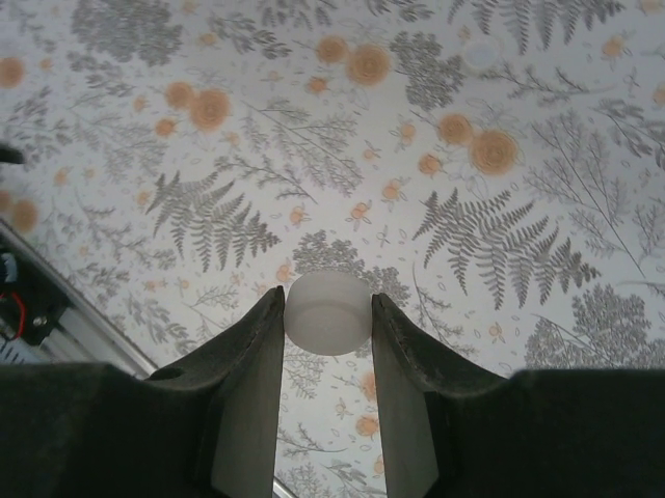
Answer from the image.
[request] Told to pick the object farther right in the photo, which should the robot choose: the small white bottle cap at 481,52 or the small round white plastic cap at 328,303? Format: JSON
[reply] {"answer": "the small white bottle cap"}
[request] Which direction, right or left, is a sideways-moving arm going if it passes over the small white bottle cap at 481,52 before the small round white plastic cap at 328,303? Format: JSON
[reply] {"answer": "left"}
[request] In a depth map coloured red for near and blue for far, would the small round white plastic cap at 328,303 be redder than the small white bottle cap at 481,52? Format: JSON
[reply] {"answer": "yes"}
